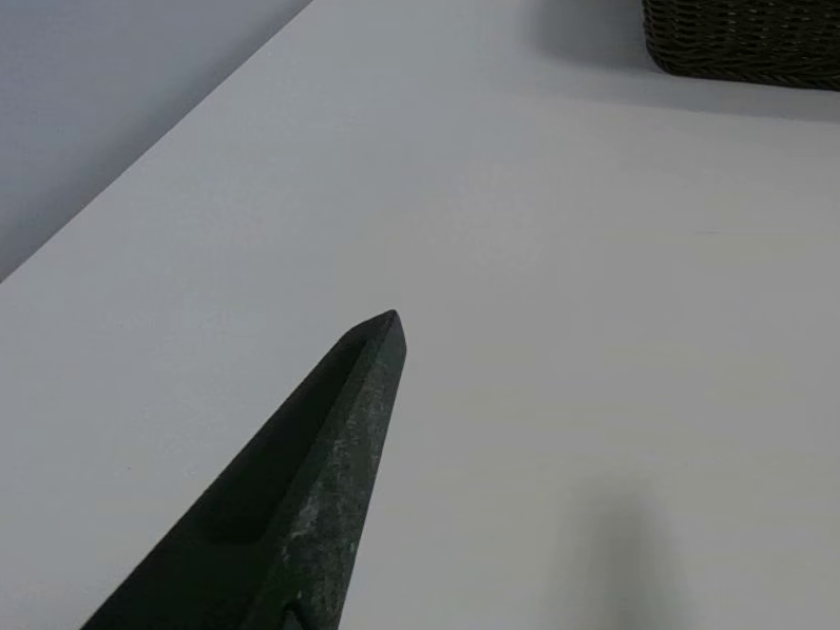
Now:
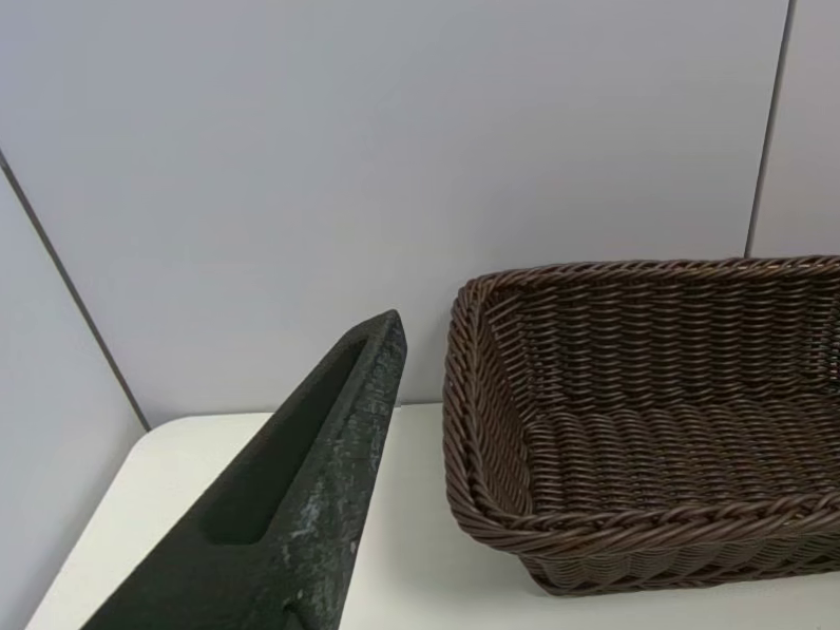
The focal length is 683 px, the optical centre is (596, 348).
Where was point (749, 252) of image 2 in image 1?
out of view
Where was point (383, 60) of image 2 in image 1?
out of view
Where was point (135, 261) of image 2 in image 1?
out of view
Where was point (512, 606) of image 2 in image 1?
[636, 73]
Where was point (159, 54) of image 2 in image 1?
out of view
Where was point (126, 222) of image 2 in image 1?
out of view
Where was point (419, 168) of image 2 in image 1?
out of view
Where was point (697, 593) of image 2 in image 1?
[789, 89]
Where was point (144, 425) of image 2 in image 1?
out of view
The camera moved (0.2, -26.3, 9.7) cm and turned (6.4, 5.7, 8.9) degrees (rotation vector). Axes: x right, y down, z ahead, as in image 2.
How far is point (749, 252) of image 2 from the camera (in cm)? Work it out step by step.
In image 1: out of view, so can't triangulate
Depth ~ 43.8 cm
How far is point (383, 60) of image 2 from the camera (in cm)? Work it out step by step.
In image 1: out of view, so can't triangulate
Depth ~ 34.6 cm
